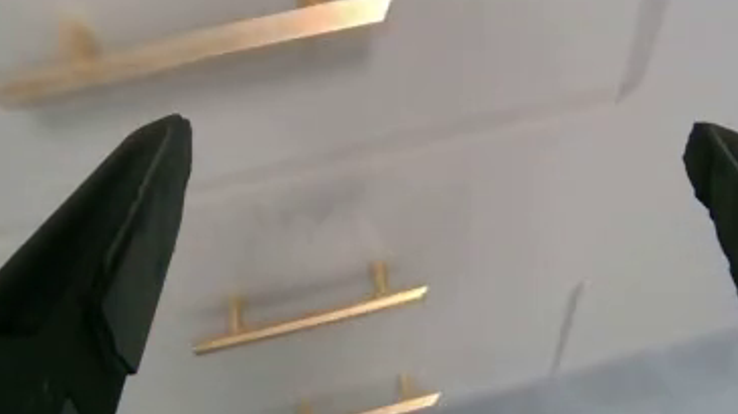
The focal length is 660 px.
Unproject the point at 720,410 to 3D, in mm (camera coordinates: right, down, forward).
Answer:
(430, 249, 812)

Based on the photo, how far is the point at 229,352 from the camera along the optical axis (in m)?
0.485

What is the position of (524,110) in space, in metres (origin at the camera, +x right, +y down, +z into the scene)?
(0.083, -0.052, 0.351)

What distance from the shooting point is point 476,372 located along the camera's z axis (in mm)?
617

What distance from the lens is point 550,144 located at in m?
0.377

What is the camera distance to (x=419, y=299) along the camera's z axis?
0.484m

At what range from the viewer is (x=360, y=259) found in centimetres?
42.8

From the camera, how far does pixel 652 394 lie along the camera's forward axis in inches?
32.76

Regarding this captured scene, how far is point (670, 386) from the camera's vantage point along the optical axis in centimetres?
83.3

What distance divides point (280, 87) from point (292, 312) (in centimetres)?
20.2

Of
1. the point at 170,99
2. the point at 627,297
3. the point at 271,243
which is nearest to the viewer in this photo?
the point at 170,99

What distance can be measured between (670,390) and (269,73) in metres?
0.741

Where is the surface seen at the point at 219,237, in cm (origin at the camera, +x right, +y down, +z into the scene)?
(-8.4, 1.7, 37.9)

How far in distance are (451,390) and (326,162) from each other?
365 mm

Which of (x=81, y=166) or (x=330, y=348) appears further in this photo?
(x=330, y=348)

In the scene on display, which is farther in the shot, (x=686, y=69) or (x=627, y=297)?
(x=627, y=297)

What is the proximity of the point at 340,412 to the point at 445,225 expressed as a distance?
28.7 cm

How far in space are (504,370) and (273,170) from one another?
0.374 metres

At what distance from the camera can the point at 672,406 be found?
0.822 metres

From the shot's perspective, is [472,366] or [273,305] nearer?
[273,305]

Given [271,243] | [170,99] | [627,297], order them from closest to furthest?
[170,99], [271,243], [627,297]

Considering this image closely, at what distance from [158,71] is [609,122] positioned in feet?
0.808

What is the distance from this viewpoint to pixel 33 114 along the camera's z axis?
0.285m
